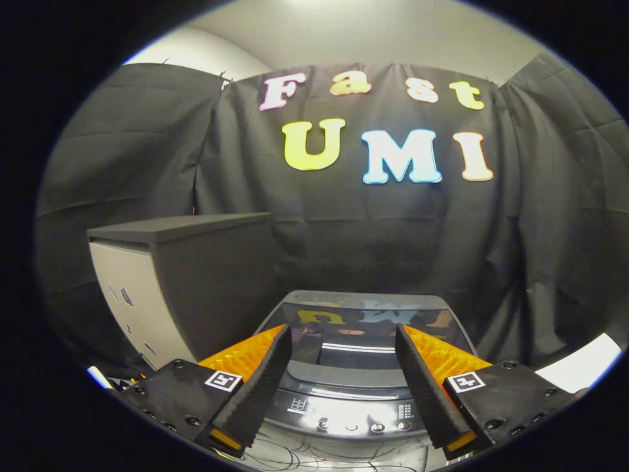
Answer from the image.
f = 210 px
How far is the grey cabinet at 187,275 from me, looking through this camera (mm)?
248 mm
Figure out whether the point at 403,263 or the point at 217,272 is nearer the camera.
The point at 217,272
Using depth, how far is the grey cabinet at 187,275 from the point at 453,219 (mm)?
956 mm
Checking: how far is the point at 223,318 from the point at 403,263 (mm)?
783 mm
